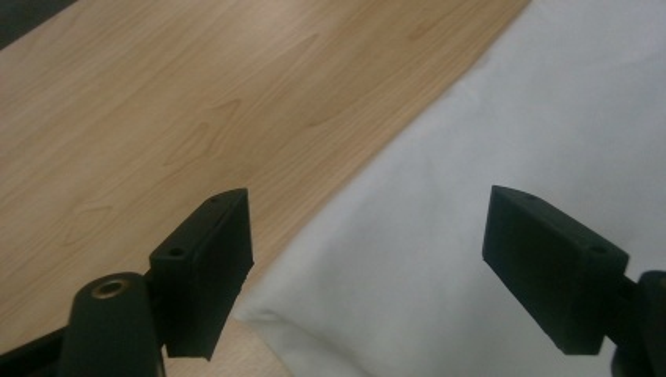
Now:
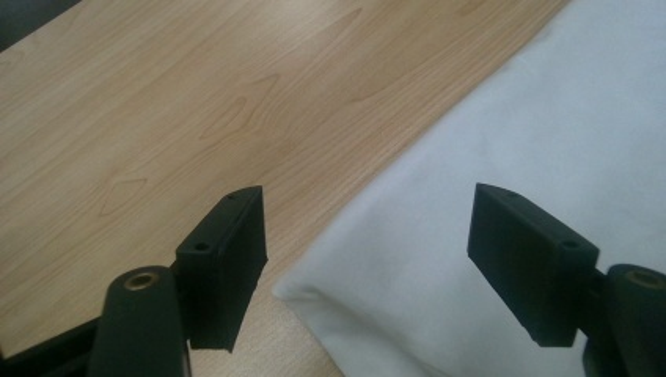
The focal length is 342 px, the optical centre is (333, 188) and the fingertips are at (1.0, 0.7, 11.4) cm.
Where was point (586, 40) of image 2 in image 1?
[520, 66]
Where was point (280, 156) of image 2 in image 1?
[241, 181]
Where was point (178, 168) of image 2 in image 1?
[142, 195]
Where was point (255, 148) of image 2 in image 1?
[217, 173]
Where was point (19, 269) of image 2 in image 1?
out of view
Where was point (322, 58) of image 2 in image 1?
[281, 83]
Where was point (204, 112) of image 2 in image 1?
[168, 138]
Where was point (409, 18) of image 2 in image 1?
[362, 43]
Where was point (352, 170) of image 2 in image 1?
[310, 193]
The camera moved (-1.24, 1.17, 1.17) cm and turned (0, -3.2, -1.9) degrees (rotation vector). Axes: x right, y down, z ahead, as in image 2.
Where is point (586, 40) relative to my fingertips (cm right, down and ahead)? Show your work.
Same point in image 1: (520, 66)
Lens distortion: small
Corrected for the turn = (520, 66) rotated by (0, 3.2, 1.9) degrees = (550, 69)
Shift in x = 550 - 586 = -36 px
Pixels from centre = 550 - 333 = 217 px
Depth = (focal length * move right - pixels from centre * move ahead) / shift = (342 * (-1.24) - 217 * 1.17) / (-36) = (-424.08 - 253.89) / (-36) = -677.97 / (-36) = 18.8 cm
Right of the camera ~ 14.1 cm
Down from the camera ~ -8.3 cm
Offset = (right, down, depth) - fingertips = (14.1, -8.3, 18.8) - (1.0, 0.7, 11.4) = (13.1, -9.0, 7.4) cm
If I closed now, would that point be between the fingertips? no
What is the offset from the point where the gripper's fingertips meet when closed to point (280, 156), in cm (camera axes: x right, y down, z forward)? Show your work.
Same point in image 1: (241, 181)
Lens distortion: small
Corrected for the turn = (241, 181) rotated by (0, 3.2, 1.9) degrees = (261, 178)
Shift in y = 178 - 156 = 22 px
Pixels from centre = 178 - 188 = -10 px
Depth = (focal length * move down - pixels from centre * move ahead) / shift = (342 * 1.17 - (-10) * 1.17) / 22 = (400.14 - (-11.7)) / 22 = 411.84 / 22 = 18.7 cm
Right of the camera = (x - centre x) * depth / focal length = (280 - 333) * 18.7 / 342 = -2.9 cm
Down from the camera = (y - centre y) * depth / focal length = (156 - 188) * 18.7 / 342 = -1.7 cm
Offset = (right, down, depth) - fingertips = (-2.9, -1.7, 18.7) - (1.0, 0.7, 11.4) = (-3.9, -2.4, 7.3) cm
If I closed now, would that point be between the fingertips? no
